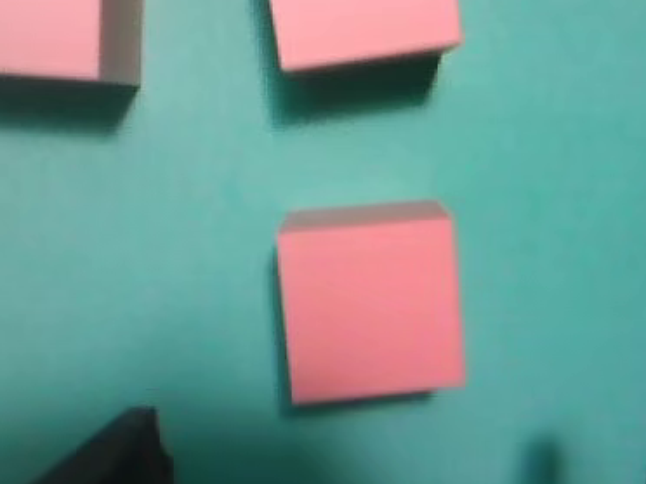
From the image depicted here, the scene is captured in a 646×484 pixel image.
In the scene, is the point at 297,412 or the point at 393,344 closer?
the point at 393,344

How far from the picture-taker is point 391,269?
14.8cm

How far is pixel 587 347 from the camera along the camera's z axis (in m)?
0.180

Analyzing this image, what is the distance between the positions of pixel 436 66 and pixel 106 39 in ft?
0.208

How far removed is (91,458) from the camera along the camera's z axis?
0.103 meters

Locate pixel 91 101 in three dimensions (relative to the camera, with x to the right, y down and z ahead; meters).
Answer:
(-0.046, -0.028, 0.175)

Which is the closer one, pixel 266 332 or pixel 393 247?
pixel 393 247

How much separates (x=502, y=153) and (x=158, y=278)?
0.075 meters

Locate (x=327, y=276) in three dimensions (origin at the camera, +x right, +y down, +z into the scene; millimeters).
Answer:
(1, 6, 149)

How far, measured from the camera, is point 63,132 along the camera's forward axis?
176mm

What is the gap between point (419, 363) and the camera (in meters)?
0.151

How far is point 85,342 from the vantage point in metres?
0.183

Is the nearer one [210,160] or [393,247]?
[393,247]

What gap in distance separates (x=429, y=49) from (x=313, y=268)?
0.141ft

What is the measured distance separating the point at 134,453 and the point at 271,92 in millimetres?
88

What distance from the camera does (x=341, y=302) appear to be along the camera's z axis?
150 mm

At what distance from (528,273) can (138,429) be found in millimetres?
96

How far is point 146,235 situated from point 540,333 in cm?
8.5

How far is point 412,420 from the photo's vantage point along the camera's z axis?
0.602 ft

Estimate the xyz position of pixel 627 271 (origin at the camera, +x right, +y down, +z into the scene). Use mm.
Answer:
(65, 6, 177)

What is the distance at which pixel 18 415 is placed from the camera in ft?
0.610
